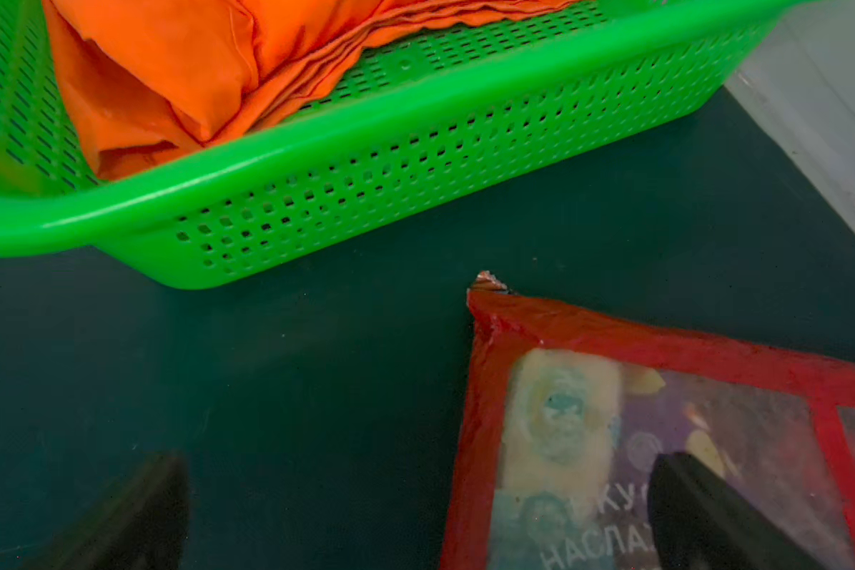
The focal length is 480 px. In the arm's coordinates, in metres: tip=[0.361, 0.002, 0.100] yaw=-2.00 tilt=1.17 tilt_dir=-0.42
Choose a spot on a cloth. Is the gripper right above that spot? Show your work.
Cloth: at (201, 35)
Where the gripper would land: (403, 558)
Offset right in the picture ≈ -0.096 m
Offset up in the picture ≈ 0.187 m
Picture right, in the arm's axes = (cos(yaw), sin(yaw)) = (cos(-2.00), sin(-2.00)) = (-0.416, -0.909)
Picture up, in the arm's axes = (-sin(yaw), cos(yaw)) = (0.909, -0.416)
Move = offset right × picture right + offset up × picture up = -0.096 × (-0.416, -0.909) + 0.187 × (0.909, -0.416) = (0.210, 0.009) m
Goal = tip + move = (0.361, 0.002) + (0.210, 0.009) = (0.571, 0.011) m
Distance to move = √(0.210² + 0.009²) = 0.210 m
Lined up (within 0.02 m)? 0.210 ≥ 0.02, so no
